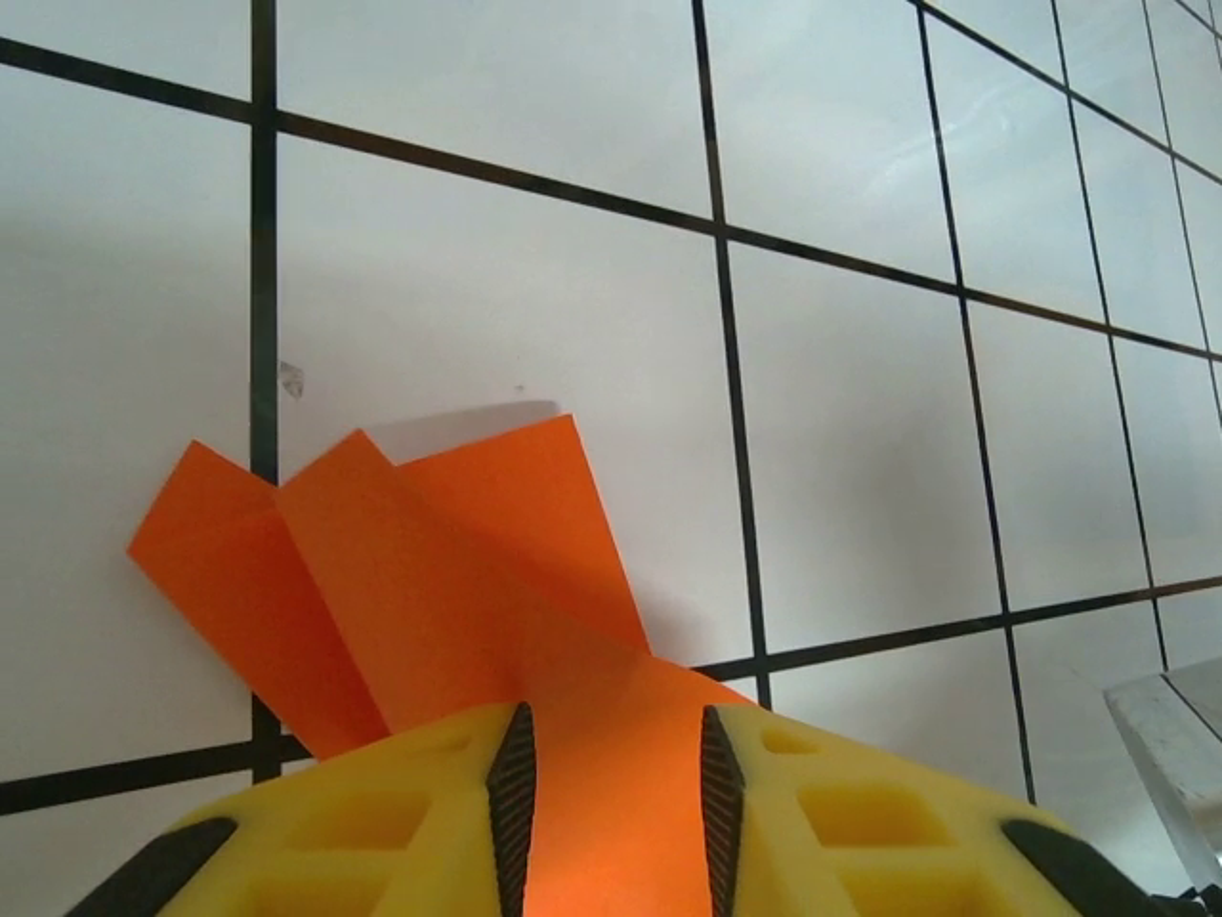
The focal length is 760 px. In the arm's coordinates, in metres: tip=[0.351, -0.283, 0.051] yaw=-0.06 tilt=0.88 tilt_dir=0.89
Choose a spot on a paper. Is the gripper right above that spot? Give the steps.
Paper: at (461, 554)
Where the gripper would land: (475, 709)
Offset right in the picture ~ -0.005 m
Offset up in the picture ~ 0.026 m
Picture right, in the arm's axes = (cos(yaw), sin(yaw)) = (cos(-0.06), sin(-0.06)) = (0.998, -0.060)
Picture up, in the arm's axes = (-sin(yaw), cos(yaw)) = (0.060, 0.998)
Move = offset right * picture right + offset up * picture up = -0.005 * (0.998, -0.060) + 0.026 * (0.060, 0.998) = (-0.003, 0.026) m
Goal = tip + move = (0.351, -0.283) + (-0.003, 0.026) = (0.348, -0.257) m
Distance to move = sqrt((-0.003)**2 + 0.026**2) = 0.026 m
Lined up (within 0.02 m)? 0.026 >= 0.02, so no
